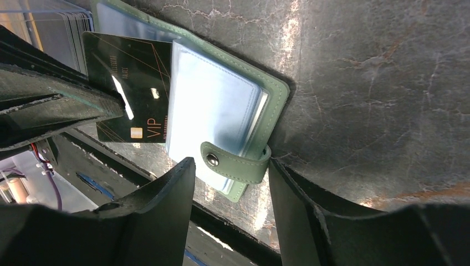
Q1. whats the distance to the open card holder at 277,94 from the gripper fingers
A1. 5.0 cm

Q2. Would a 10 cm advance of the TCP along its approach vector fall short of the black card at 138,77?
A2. no

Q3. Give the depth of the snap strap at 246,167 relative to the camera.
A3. 14.1 cm

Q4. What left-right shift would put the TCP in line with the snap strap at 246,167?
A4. right by 0.9 cm

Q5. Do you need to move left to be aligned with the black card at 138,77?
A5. yes

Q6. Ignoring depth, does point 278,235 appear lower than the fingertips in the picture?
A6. yes

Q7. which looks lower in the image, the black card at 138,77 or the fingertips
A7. the fingertips

